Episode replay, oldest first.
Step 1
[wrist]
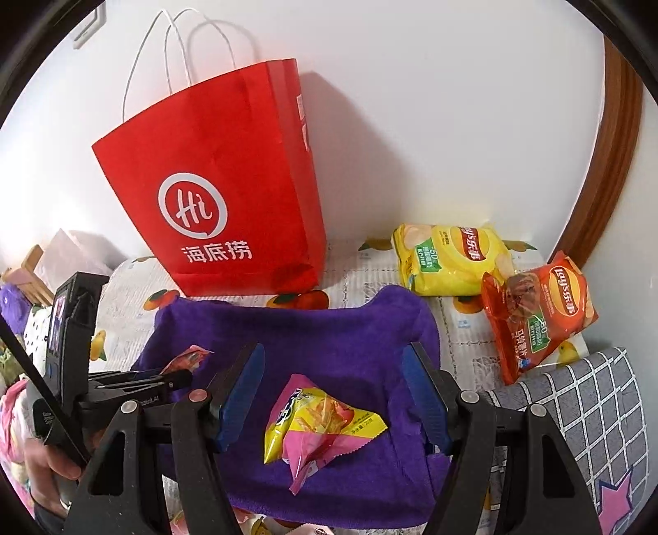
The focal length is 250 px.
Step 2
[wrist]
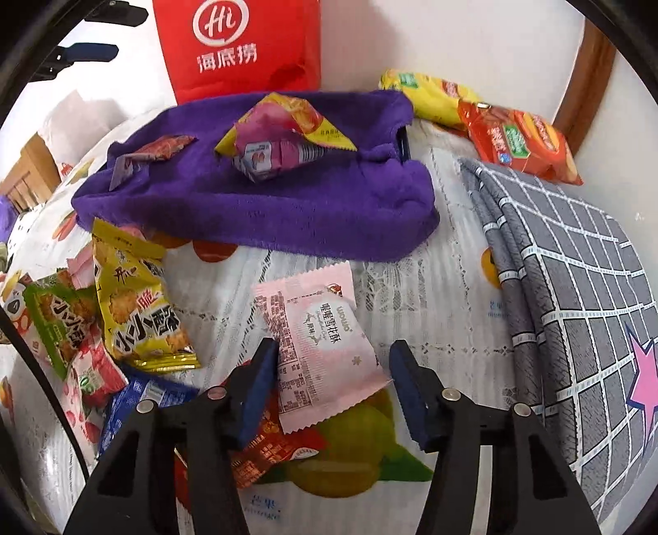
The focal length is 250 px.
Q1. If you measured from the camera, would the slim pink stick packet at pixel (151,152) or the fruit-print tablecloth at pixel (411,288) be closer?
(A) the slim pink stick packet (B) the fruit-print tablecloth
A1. B

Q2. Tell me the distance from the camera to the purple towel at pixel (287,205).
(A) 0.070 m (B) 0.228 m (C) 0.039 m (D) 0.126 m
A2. D

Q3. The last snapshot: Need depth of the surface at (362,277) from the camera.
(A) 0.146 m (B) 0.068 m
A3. A

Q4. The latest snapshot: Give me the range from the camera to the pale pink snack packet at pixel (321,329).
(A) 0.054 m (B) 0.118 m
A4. B

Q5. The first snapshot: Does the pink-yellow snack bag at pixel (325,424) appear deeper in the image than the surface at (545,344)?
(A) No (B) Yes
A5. A

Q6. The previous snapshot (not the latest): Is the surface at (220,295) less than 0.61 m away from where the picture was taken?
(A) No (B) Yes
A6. B

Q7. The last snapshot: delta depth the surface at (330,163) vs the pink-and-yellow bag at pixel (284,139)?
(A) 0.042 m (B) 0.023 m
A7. A

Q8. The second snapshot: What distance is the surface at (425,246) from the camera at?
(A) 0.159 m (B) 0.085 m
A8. A

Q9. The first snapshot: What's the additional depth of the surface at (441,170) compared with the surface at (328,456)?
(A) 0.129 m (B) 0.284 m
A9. A

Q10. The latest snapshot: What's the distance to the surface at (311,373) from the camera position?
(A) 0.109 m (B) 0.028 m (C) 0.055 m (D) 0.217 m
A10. A

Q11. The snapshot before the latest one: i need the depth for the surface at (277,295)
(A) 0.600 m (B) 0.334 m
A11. B

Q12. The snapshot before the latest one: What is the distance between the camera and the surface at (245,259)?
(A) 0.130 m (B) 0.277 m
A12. B

